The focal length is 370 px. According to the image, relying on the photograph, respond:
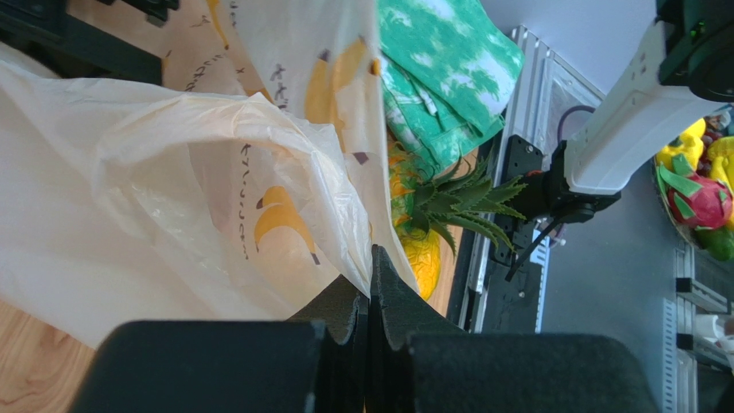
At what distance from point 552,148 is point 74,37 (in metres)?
0.618

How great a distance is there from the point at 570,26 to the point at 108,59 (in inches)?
26.33

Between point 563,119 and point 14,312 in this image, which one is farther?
point 563,119

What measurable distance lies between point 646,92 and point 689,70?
3.6cm

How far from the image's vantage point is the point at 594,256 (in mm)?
615

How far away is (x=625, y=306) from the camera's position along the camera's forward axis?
0.635 metres

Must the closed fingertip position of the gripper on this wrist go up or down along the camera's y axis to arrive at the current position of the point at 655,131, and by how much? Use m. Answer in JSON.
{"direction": "up", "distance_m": 0.081}

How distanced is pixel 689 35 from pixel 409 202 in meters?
0.207

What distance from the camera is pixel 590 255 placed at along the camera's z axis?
610 mm

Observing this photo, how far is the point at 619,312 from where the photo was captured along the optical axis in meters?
0.622

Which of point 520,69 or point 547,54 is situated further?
point 547,54

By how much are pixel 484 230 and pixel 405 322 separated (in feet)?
0.861

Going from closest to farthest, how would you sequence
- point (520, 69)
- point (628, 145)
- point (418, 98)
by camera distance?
point (628, 145) → point (418, 98) → point (520, 69)

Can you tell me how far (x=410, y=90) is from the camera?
0.450 meters

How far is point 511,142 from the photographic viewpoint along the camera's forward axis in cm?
55.4

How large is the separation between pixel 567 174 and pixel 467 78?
18.4 centimetres

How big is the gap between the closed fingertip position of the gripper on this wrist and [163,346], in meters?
0.118

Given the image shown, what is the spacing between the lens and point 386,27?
0.439 metres

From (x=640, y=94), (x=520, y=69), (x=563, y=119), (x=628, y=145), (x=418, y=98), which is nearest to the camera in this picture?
(x=640, y=94)

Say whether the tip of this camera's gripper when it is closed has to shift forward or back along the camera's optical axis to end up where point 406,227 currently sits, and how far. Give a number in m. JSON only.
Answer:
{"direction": "forward", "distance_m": 0.176}

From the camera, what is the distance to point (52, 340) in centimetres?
27.7

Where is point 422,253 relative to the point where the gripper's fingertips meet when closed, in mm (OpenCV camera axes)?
(49, 23, 211)

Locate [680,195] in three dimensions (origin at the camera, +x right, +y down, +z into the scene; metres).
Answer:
(0.569, -0.027, 0.678)

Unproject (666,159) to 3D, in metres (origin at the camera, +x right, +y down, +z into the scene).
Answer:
(0.563, -0.097, 0.704)

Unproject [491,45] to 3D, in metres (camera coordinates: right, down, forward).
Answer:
(0.175, -0.242, 0.545)

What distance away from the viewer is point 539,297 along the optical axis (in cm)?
53.2

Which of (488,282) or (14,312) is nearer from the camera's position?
(14,312)
